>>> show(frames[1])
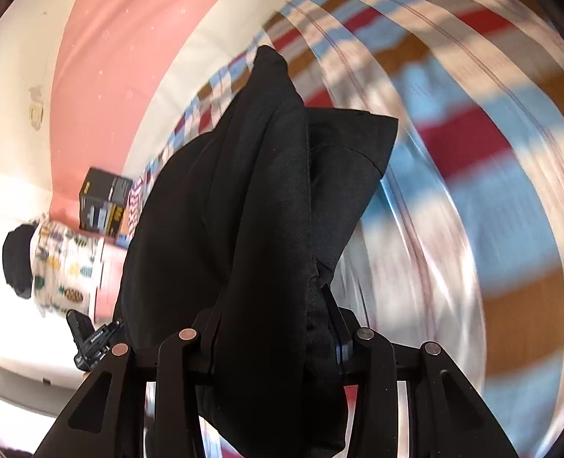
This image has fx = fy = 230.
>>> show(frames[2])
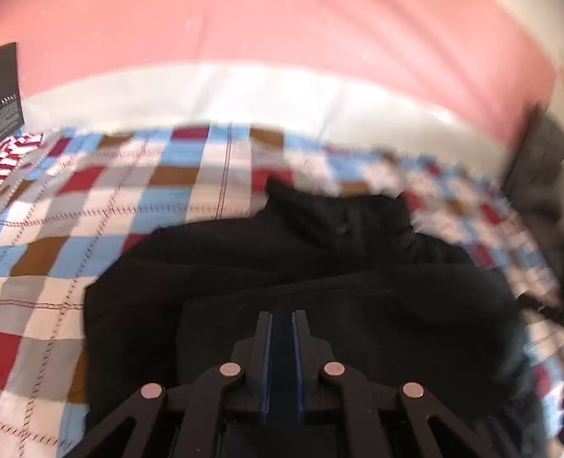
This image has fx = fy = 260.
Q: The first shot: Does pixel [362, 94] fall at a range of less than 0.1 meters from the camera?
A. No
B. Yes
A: A
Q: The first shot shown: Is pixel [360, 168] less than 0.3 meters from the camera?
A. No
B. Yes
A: B
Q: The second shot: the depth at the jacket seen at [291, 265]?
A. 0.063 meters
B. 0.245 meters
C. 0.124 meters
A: B
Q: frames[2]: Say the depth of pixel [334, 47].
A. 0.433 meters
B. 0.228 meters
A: A
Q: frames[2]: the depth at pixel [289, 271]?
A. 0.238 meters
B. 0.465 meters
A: A
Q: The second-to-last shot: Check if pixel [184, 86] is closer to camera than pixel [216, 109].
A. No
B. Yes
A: A
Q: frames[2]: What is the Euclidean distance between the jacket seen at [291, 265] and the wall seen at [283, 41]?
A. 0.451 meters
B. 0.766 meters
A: A
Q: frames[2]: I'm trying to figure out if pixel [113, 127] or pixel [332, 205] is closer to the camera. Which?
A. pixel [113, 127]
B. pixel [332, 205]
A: B
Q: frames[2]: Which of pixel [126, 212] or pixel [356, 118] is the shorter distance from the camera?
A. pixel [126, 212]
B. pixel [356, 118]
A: A
